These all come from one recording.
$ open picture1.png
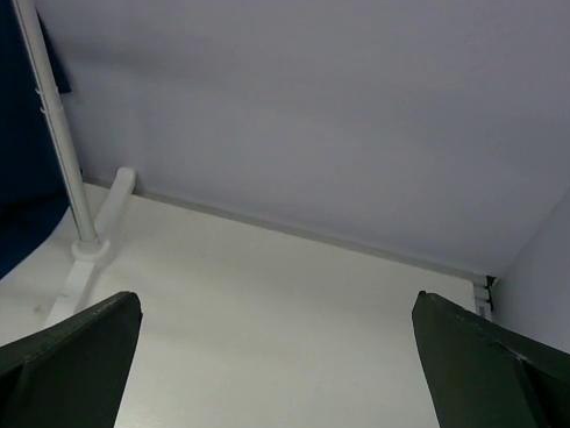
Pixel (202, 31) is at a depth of 24.3 inches.
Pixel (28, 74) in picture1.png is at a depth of 25.6 inches.
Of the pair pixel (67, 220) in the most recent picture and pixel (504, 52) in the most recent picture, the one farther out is pixel (67, 220) in the most recent picture.
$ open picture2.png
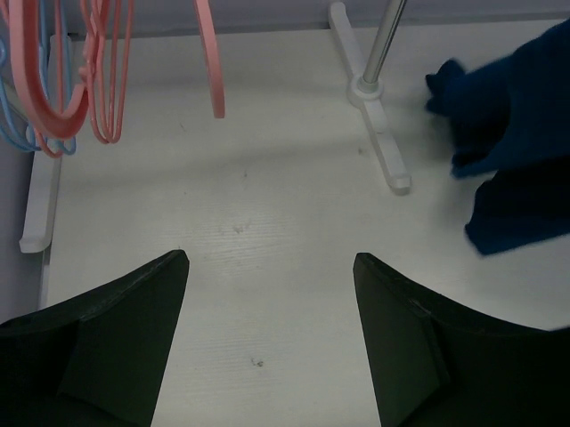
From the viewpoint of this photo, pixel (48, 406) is 2.6 inches away.
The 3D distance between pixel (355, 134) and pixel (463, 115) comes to 6.4 inches.
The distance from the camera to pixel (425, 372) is 3.1 inches.
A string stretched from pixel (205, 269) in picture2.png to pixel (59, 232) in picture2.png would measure 8.8 inches.
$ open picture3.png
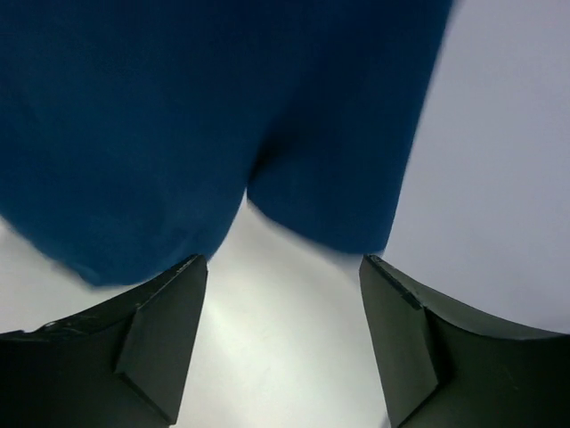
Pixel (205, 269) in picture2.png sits 19.6 inches from the camera.
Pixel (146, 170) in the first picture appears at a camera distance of 31.4 inches.
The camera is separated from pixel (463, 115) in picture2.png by 20.3 inches.
